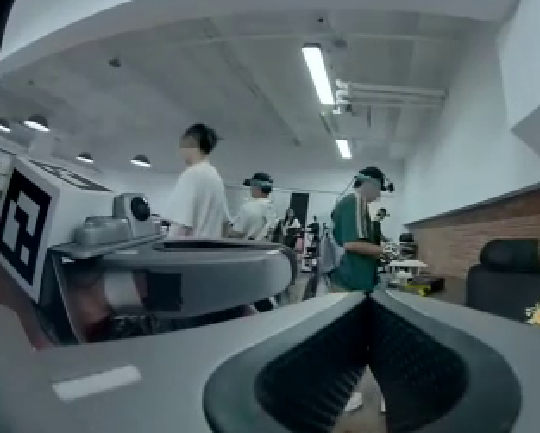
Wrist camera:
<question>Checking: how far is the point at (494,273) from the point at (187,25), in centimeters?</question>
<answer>Approximately 379.5 cm.</answer>
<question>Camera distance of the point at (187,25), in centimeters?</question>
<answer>Approximately 274.8 cm.</answer>
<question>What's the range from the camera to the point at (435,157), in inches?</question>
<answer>Approximately 105.3 in.</answer>
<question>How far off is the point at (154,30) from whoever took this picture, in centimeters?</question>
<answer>Approximately 290.3 cm.</answer>
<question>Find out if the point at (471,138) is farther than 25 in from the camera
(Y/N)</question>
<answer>Y.</answer>
